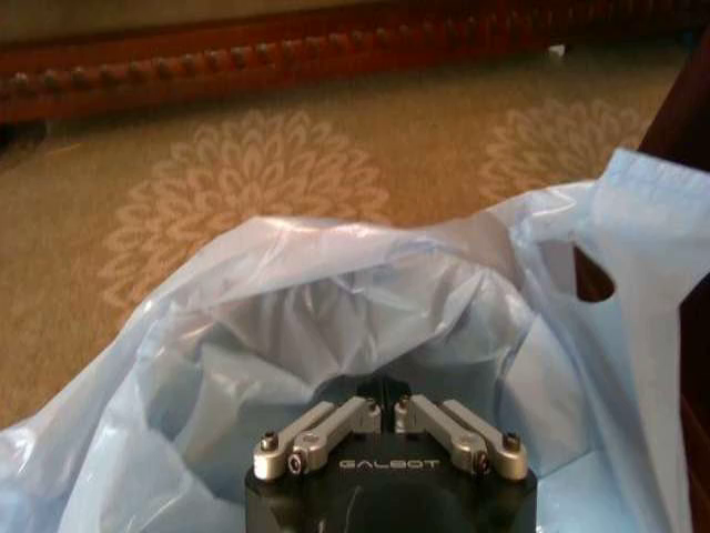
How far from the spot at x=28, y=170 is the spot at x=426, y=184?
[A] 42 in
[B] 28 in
B
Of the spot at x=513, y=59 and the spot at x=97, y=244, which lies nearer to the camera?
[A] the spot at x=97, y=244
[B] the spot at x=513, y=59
A
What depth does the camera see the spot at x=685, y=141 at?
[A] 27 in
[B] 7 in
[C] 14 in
C
